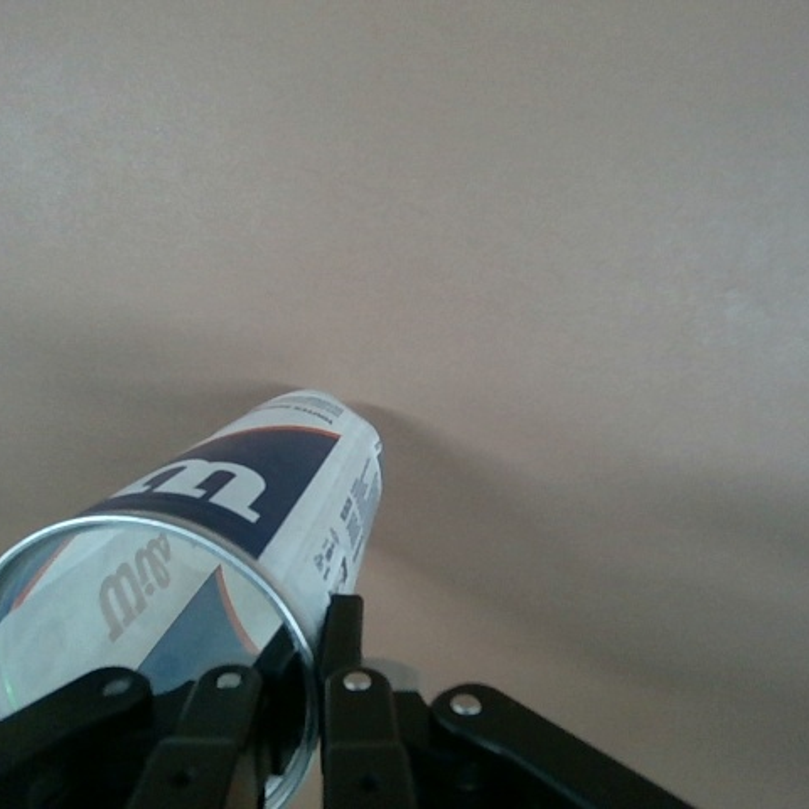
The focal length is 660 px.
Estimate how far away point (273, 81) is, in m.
0.331
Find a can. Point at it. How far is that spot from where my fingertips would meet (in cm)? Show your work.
Where the fingertips would meet: at (323, 658), depth: about 16.4 cm
Can: at (196, 573), depth: about 20.7 cm
Ahead = object depth - fingertip depth = 20.7 - 16.4 = 4.3 cm
Right of the fingertips: about -4.3 cm
Down from the fingertips: about -1.1 cm
Total distance = sqrt(ahead^2 + right^2 + down^2) = sqrt(4.3^2 + (-4.3)^2 + (-1.1)^2) = 6.2 cm
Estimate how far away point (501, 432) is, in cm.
34.5
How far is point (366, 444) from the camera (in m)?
0.267
